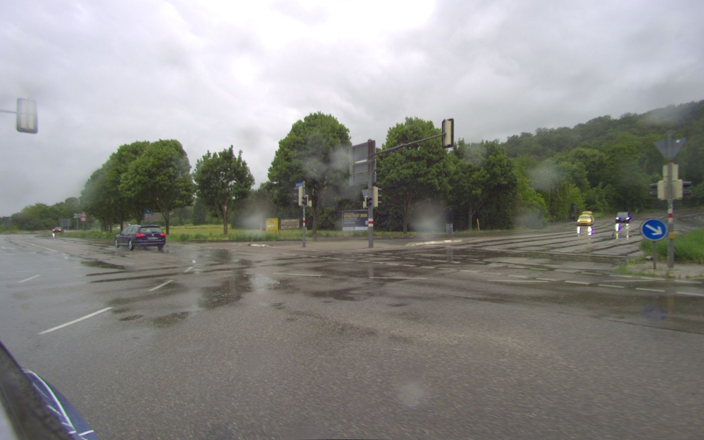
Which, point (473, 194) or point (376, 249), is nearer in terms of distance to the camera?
point (376, 249)

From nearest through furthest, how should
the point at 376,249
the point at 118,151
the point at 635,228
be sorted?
1. the point at 635,228
2. the point at 376,249
3. the point at 118,151

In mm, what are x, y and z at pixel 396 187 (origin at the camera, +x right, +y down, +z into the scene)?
(4718, -2834, 34684)

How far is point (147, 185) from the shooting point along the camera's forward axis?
39.7m

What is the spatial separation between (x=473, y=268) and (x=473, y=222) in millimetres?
35692

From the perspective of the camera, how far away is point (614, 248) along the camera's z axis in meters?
11.2

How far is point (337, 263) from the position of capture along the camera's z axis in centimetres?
1375

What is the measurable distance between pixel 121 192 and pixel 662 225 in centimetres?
4591

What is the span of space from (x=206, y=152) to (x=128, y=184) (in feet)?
34.2

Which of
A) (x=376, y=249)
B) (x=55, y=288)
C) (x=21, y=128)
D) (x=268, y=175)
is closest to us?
(x=55, y=288)

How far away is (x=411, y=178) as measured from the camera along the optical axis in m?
34.2

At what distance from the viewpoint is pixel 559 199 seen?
58.8 meters

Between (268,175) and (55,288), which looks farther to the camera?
(268,175)

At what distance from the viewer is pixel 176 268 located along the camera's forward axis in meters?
12.7

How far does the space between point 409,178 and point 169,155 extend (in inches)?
1049

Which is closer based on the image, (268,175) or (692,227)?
(692,227)

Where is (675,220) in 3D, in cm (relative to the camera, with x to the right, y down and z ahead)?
(920, 6, 1024)

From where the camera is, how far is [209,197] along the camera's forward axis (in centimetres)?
3777

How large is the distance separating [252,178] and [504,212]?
29.0 meters

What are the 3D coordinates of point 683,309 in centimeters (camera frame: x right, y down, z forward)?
(915, 240, 994)

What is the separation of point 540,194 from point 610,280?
44.1 metres

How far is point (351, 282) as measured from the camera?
38.8 m

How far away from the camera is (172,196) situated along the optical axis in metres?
50.0
